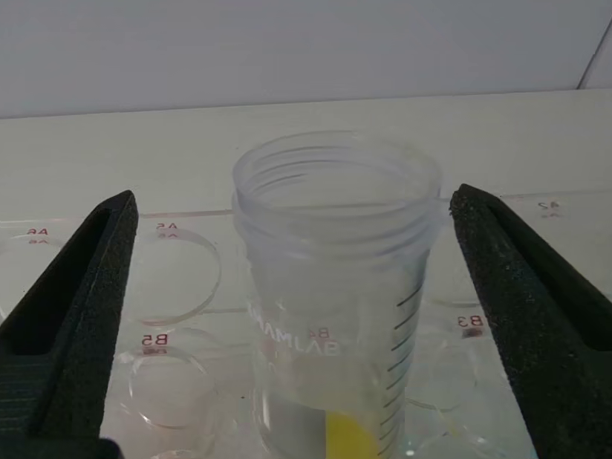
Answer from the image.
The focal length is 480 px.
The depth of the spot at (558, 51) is 30 centimetres.
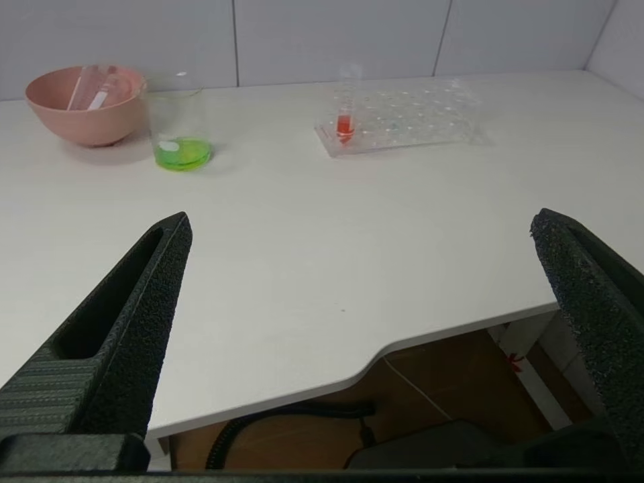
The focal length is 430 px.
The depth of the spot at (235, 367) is 39 centimetres.
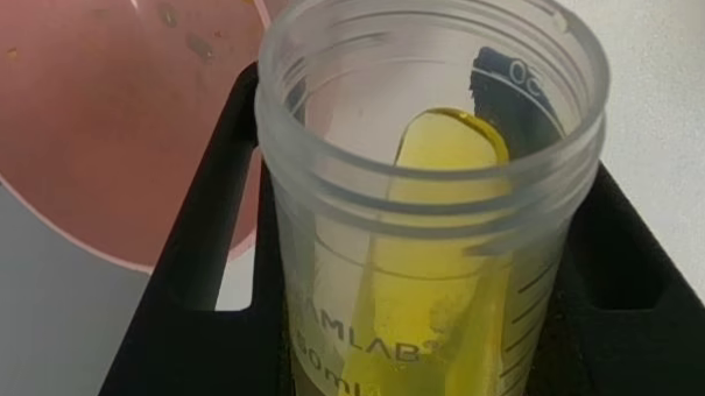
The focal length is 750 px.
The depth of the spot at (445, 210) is 8 centimetres.
